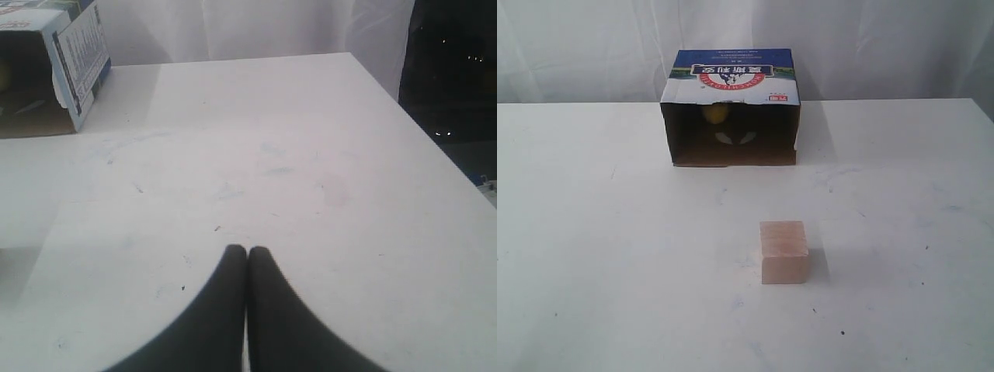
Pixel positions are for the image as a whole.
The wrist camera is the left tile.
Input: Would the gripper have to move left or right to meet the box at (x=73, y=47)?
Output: left
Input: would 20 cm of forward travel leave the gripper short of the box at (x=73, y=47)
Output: yep
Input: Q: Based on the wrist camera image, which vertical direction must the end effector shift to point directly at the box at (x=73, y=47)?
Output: up
